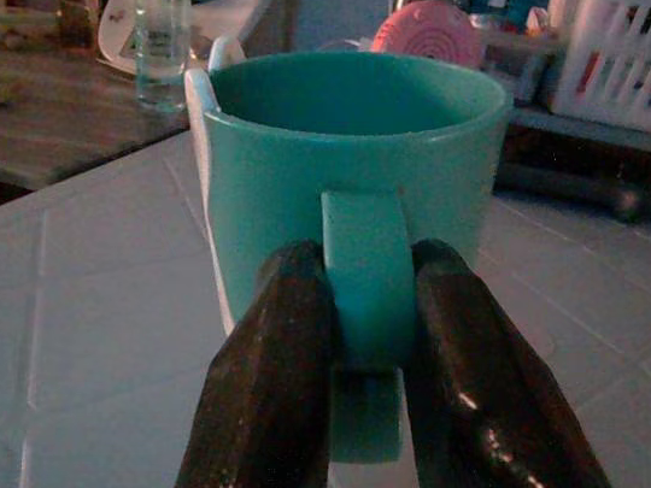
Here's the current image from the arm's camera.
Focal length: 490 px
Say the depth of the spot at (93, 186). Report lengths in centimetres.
~39.7 centimetres
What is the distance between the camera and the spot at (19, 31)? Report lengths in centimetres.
~84.0 centimetres
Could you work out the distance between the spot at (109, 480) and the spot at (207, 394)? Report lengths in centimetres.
~14.3 centimetres
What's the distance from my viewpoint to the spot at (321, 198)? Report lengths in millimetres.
~96 millimetres
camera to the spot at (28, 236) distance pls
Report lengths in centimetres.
~31.1 centimetres
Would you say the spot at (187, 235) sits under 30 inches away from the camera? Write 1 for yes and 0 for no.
1
